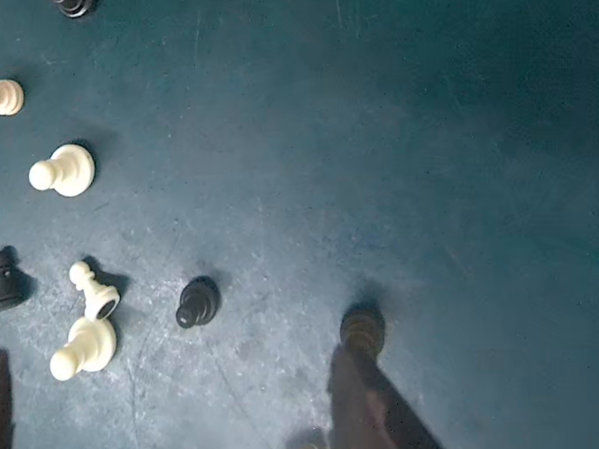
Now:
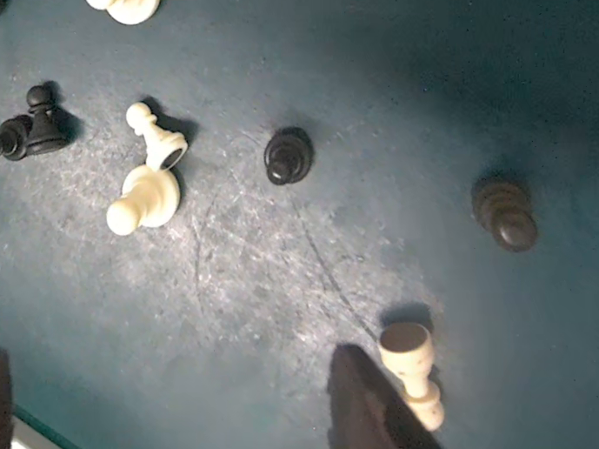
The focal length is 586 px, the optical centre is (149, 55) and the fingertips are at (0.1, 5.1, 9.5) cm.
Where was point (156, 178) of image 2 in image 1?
[94, 327]
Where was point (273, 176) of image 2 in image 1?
[181, 320]
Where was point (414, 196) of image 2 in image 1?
[299, 329]
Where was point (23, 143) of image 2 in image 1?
out of view
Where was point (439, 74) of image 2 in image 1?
[307, 226]
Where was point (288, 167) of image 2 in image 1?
[194, 312]
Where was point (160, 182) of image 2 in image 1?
[97, 330]
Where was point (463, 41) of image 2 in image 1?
[322, 198]
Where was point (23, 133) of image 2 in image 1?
out of view
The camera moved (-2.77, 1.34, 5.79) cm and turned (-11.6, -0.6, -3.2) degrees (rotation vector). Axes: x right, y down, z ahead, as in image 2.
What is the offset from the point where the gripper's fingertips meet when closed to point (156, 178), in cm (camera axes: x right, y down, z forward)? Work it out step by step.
Same point in image 1: (94, 327)
Lens distortion: small
Without the rotation = (94, 327) rotated by (11.6, 0.6, 3.2) degrees = (93, 190)
Parallax in x = 93 - 156 = -63 px
Pixels from centre = 93 - 149 = -56 px
Depth = (focal length · move right - pixels from centre · move ahead) / parallax = (586 · (-2.77) - (-56) · 5.79) / (-63) = (-1623.22 - (-324.24)) / (-63) = -1298.98 / (-63) = 20.6 cm
Right of the camera ≈ 0.3 cm
Down from the camera ≈ 4.0 cm
From the fingertips = (right, down, depth) - fingertips = (0.3, 4.0, 20.6) - (0.1, 5.1, 9.5) = (0.2, -1.1, 11.1) cm
Between the fingers? no
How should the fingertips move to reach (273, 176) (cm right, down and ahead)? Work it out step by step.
Same point in image 1: (181, 320)
Lens distortion: small
Without the rotation = (181, 320) rotated by (11.6, 0.6, 3.2) degrees = (174, 189)
Parallax in x = 174 - 273 = -99 px
Pixels from centre = 174 - 149 = 25 px
Depth = (focal length · move right - pixels from centre · move ahead) / parallax = (586 · (-2.77) - 25 · 5.79) / (-99) = (-1623.22 - 144.75) / (-99) = -1767.97 / (-99) = 17.9 cm
Right of the camera ≈ 3.8 cm
Down from the camera ≈ 3.4 cm
From the fingertips = (right, down, depth) - fingertips = (3.8, 3.4, 17.9) - (0.1, 5.1, 9.5) = (3.7, -1.7, 8.4) cm
Between the fingers? no
